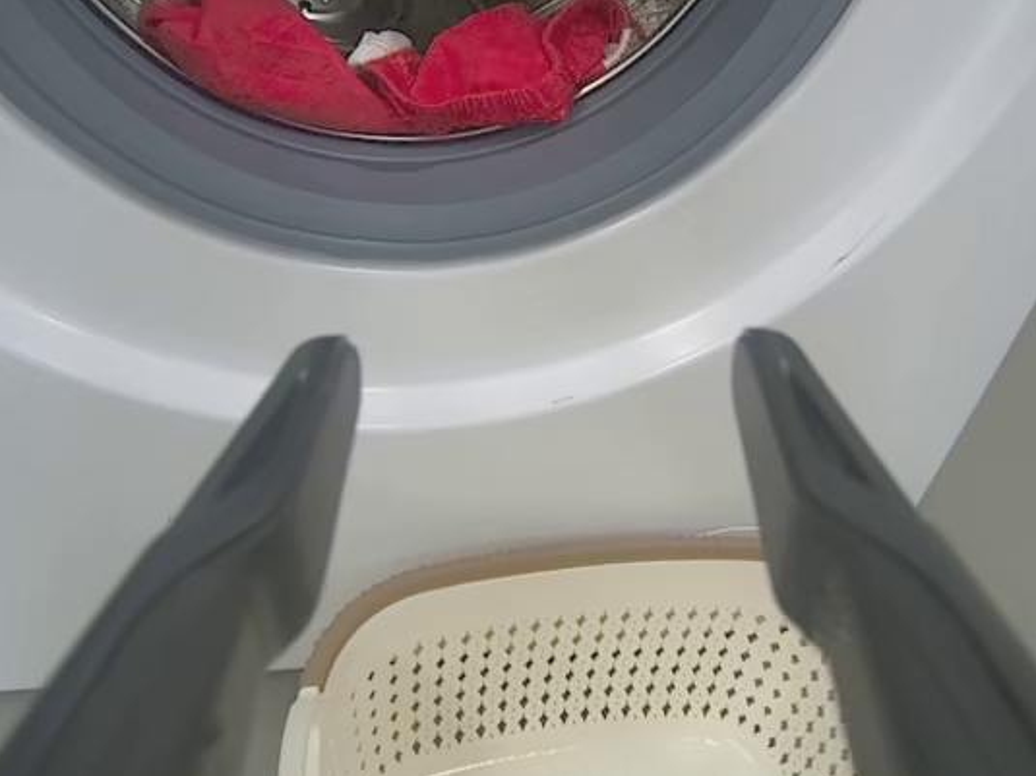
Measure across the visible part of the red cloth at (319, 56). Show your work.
Actual size ≈ 19.2 cm
Opposite edges: (164, 51), (603, 67)
Apparent size = √((603 - 164)² + (67 - 51)²) = 439 px
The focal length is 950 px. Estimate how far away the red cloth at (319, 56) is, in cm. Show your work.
Depth = focal length × actual size / apparent size = 950 × 19.2 / 439 = 41.5 cm
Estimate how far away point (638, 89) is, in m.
0.399
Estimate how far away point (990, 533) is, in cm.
72.7
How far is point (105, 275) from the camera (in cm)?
37.2
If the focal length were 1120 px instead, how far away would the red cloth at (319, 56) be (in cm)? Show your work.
Depth = focal length × actual size / apparent size = 1120 × 19.2 / 439 = 49.0 cm
